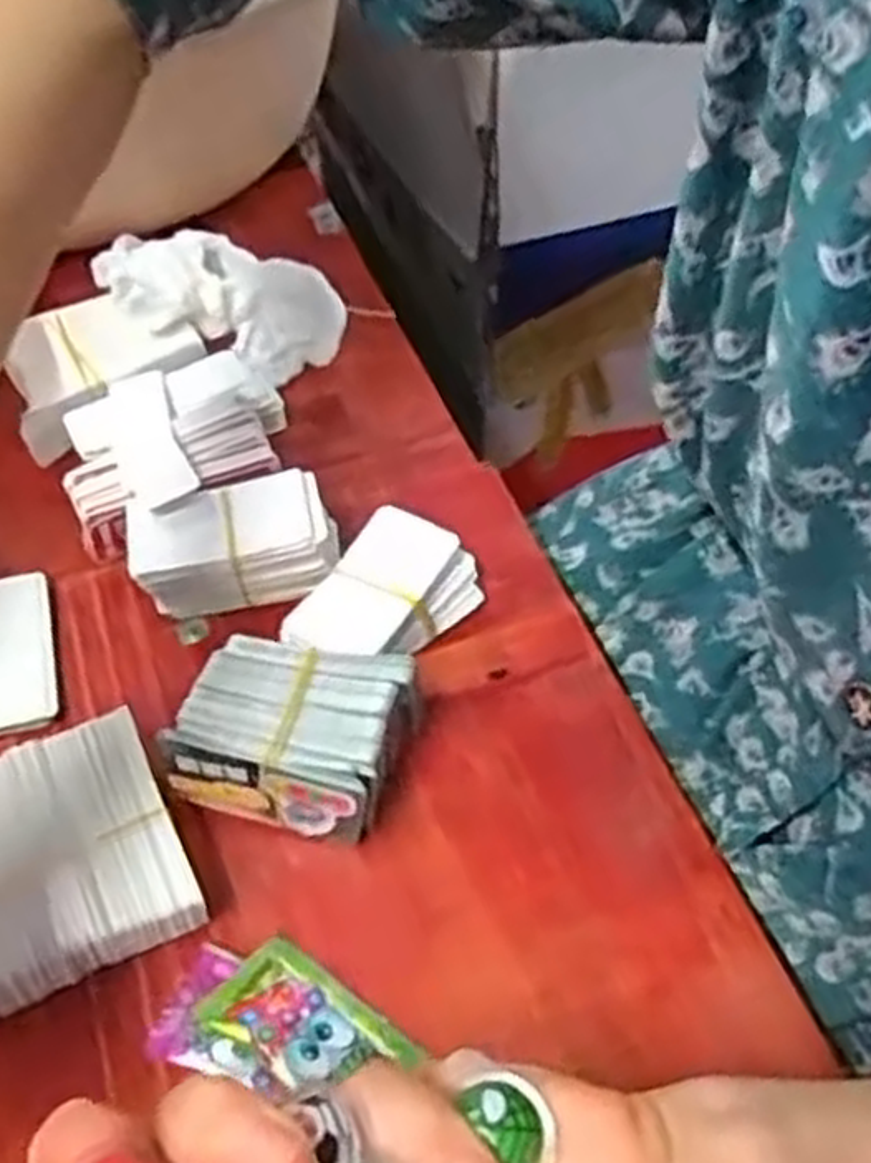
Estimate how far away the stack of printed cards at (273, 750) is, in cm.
32.7
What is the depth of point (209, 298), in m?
0.41
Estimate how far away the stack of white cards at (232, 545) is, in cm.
37.3
